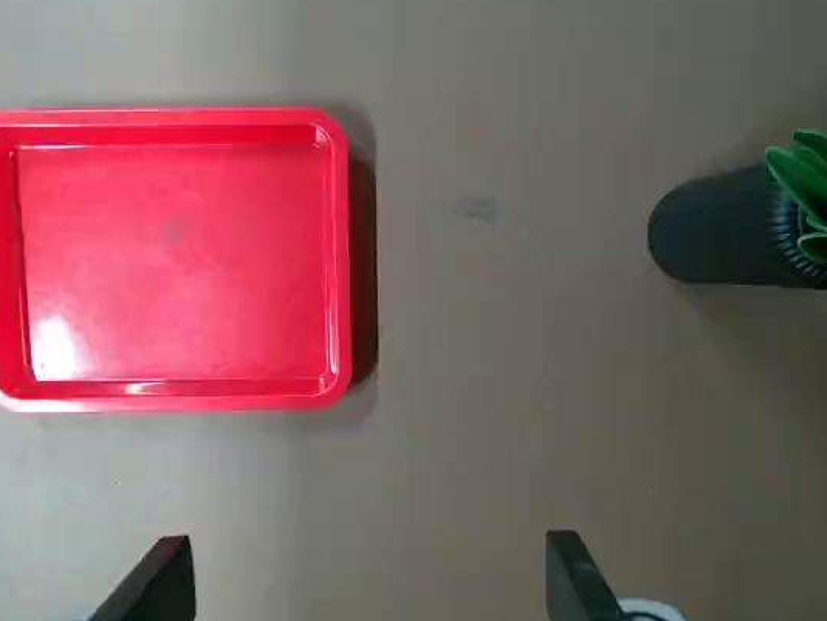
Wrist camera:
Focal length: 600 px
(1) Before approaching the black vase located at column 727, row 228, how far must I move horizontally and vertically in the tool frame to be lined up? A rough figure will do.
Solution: Right: 24 cm, then up: 9 cm.
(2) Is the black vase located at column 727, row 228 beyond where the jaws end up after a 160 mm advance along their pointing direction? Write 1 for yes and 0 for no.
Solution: 1
